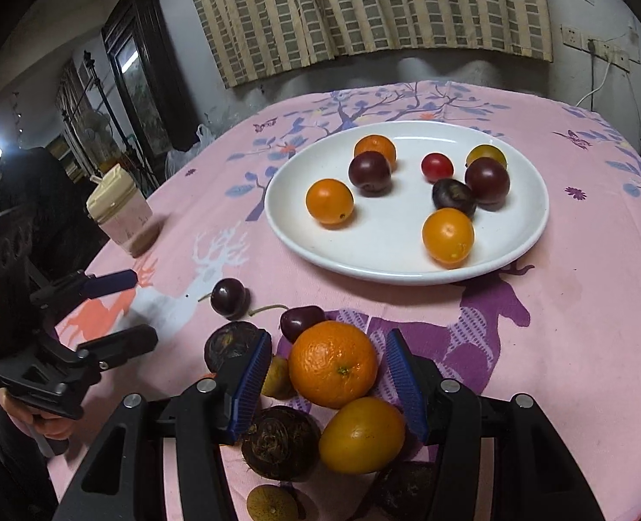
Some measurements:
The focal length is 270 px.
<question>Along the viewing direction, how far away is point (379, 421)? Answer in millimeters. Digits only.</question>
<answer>91</answer>
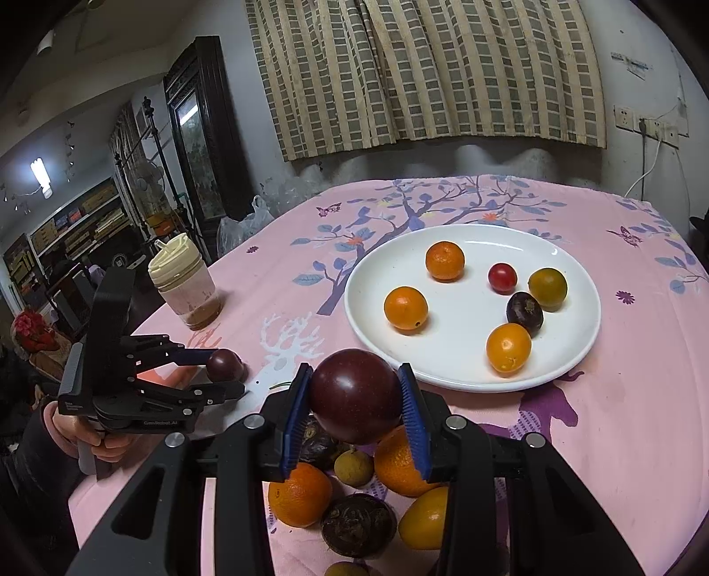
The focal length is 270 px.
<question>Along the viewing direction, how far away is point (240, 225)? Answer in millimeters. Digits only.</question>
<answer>1222</answer>
